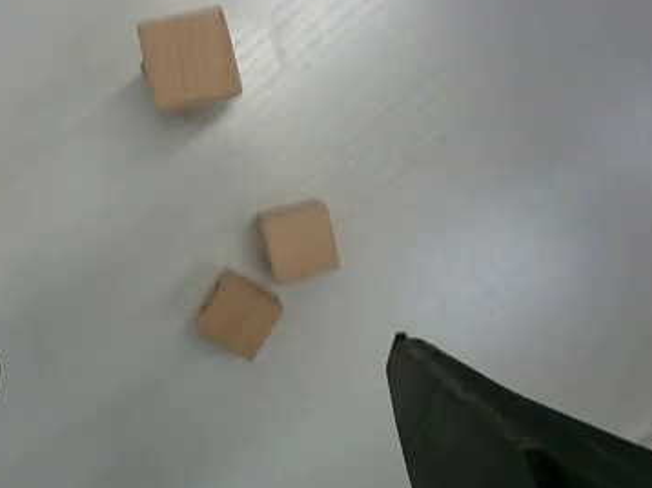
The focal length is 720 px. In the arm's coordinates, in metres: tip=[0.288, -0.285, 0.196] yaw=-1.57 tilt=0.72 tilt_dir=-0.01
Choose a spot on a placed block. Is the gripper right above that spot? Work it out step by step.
Placed block: pixel (190, 59)
Where the gripper would land: (198, 242)
Gap right in the picture ≈ -0.002 m
Gap up in the picture ≈ 0.076 m
Picture right, in the arm's axes = (cos(yaw), sin(yaw)) = (cos(-1.57), sin(-1.57)) = (0.001, -1.000)
Picture up, in the arm's axes = (-sin(yaw), cos(yaw)) = (1.000, 0.001)
Move = gap right × picture right + gap up × picture up = -0.002 × (0.001, -1.000) + 0.076 × (1.000, 0.001) = (0.076, 0.002) m
Goal = tip + move = (0.288, -0.285) + (0.076, 0.002) = (0.364, -0.283) m
Length of the move = √(0.076² + 0.002²) = 0.076 m
Lined up (within 0.02 m)? 0.076 ≥ 0.02, so no
